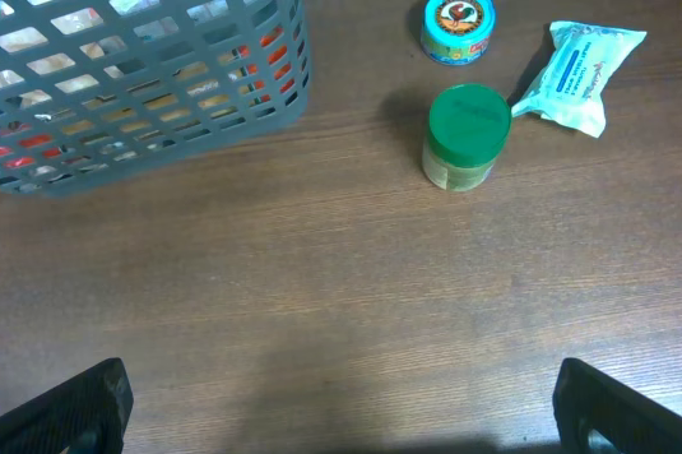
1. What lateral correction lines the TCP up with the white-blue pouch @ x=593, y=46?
Right by 23.8 centimetres
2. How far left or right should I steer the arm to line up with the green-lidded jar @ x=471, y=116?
Right by 10.1 centimetres
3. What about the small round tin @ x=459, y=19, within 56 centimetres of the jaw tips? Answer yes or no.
Yes
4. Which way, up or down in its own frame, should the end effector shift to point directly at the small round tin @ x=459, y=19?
Up
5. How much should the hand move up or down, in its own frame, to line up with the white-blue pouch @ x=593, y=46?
Up by 6.6 centimetres
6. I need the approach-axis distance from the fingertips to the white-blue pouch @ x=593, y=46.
Around 36.3 centimetres
